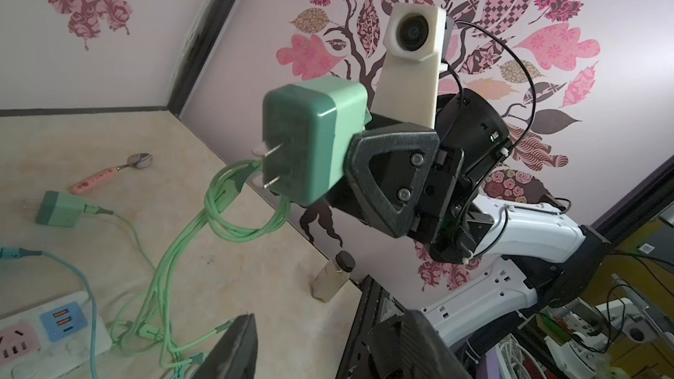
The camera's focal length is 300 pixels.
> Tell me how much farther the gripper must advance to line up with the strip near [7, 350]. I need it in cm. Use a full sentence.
For the fingertips to be even with the strip near [7, 350], the arm must advance 11.9 cm.
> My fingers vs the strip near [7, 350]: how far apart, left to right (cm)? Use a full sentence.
The off-center distance of the strip near [7, 350] from the gripper centerline is 30.6 cm left.
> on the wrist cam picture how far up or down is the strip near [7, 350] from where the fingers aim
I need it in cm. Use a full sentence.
Looking through the wrist camera, the vertical separation between the gripper's forward line and the strip near [7, 350] is 19.6 cm down.
